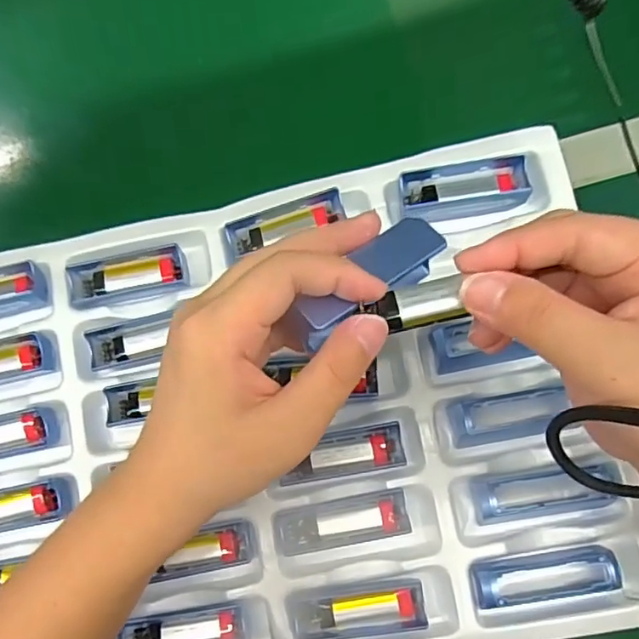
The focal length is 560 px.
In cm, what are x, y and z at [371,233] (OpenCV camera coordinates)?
(2.3, -3.7, 27.0)

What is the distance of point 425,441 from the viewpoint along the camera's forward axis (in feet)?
1.134

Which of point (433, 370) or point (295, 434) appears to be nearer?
point (295, 434)

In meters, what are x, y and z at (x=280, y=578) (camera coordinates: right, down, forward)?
(-0.024, 0.159, 0.325)

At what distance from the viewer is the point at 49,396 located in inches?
14.39

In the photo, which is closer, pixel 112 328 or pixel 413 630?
pixel 413 630

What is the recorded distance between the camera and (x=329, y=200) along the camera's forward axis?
39.0 centimetres

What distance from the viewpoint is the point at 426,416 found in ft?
1.143

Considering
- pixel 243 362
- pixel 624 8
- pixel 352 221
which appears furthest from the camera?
pixel 624 8

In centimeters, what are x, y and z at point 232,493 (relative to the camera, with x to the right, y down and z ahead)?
(-3.8, 7.5, 23.2)

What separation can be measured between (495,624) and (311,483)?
0.454 ft

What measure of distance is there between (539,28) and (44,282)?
433 mm

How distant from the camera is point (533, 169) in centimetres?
39.0

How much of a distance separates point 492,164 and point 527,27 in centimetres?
18.9

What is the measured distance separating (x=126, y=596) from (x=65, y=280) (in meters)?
0.228

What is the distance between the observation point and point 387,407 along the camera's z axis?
351 millimetres

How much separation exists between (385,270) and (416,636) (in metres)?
0.215

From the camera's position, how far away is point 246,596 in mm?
324

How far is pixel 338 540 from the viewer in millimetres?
330

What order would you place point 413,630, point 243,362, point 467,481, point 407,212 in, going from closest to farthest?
point 243,362, point 413,630, point 467,481, point 407,212

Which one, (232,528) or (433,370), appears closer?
(232,528)

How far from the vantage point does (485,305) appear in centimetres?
23.4

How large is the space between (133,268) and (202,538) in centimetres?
18.7
